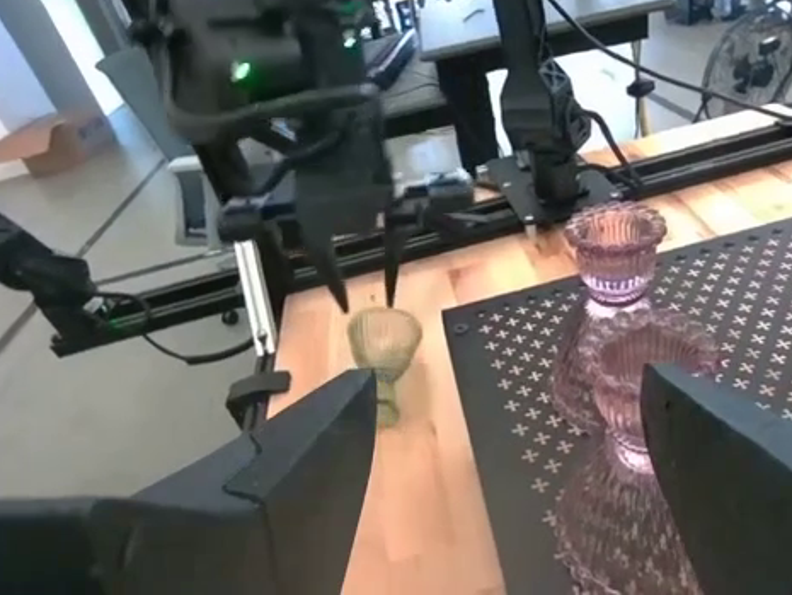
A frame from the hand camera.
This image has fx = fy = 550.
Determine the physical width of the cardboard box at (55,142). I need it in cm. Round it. 48
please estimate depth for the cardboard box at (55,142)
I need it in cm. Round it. 442
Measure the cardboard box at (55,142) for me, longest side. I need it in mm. 785
